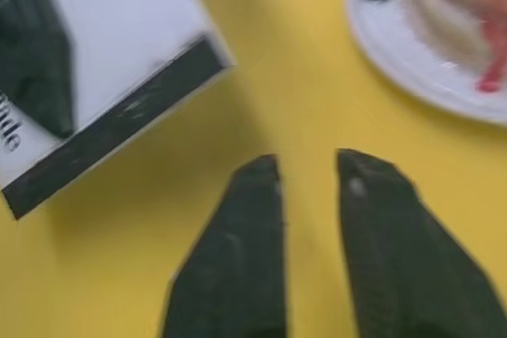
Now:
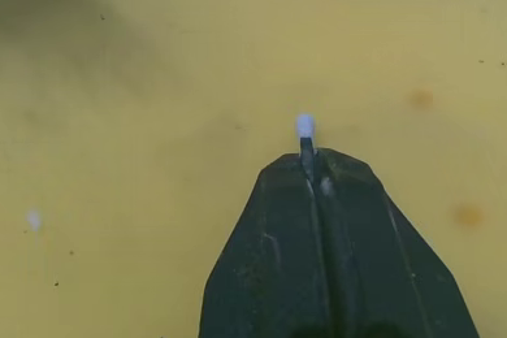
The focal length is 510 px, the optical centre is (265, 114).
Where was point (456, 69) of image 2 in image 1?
[489, 241]
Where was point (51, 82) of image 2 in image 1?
[198, 173]
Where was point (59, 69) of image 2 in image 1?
[205, 164]
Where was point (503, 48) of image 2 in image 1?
out of view
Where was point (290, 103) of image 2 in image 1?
hidden
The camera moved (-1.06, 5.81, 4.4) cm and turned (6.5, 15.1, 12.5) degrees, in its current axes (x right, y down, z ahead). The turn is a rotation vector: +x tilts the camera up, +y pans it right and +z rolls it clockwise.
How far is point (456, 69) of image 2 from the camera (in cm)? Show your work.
In image 1: (489, 241)
Lens distortion: small
Without the rotation = (489, 241) rotated by (-6.5, -15.1, -12.5) degrees = (374, 256)
Disparity in y = 256 - 69 = 187 px
Pixels from centre = 256 - 114 = 142 px
Depth = (focal length × move down - pixels from centre × move ahead) / disparity = (510 × 5.81 - 142 × 4.4) / 187 = (2963.1 - 624.8) / 187 = 2338.3 / 187 = 12.5 cm
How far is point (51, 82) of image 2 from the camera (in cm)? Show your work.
In image 1: (198, 173)
Lens distortion: small
Without the rotation = (198, 173) rotated by (-6.5, -15.1, -12.5) degrees = (74, 269)
Disparity in y = 269 - 82 = 187 px
Pixels from centre = 269 - 114 = 155 px
Depth = (focal length × move down - pixels from centre × move ahead) / disparity = (510 × 5.81 - 155 × 4.4) / 187 = (2963.1 - 682) / 187 = 2281.1 / 187 = 12.2 cm
